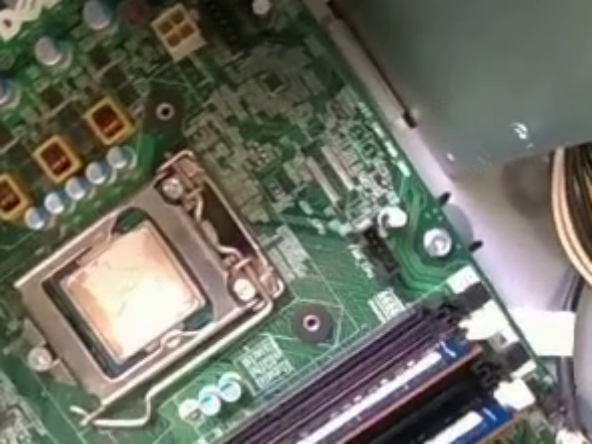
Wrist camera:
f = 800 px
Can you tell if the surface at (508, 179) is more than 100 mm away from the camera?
yep
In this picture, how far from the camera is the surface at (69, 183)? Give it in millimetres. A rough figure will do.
around 224 mm
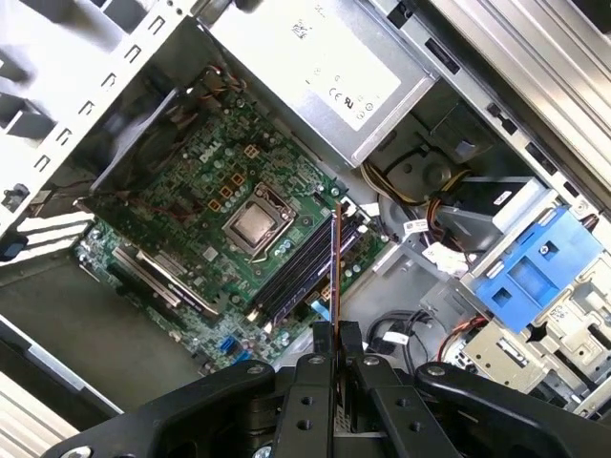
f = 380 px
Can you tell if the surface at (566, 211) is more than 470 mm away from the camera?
nope
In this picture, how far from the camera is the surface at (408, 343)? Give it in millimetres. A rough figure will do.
around 389 mm
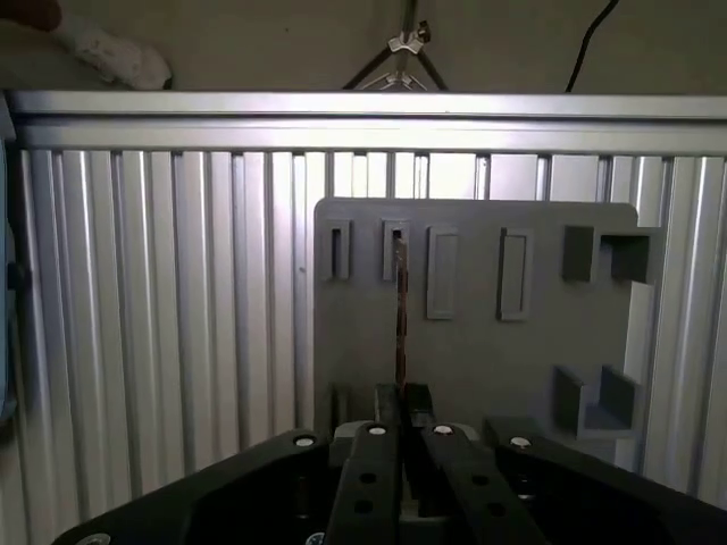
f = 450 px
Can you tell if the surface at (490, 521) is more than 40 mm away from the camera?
yep
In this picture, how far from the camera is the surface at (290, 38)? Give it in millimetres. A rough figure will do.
around 1007 mm
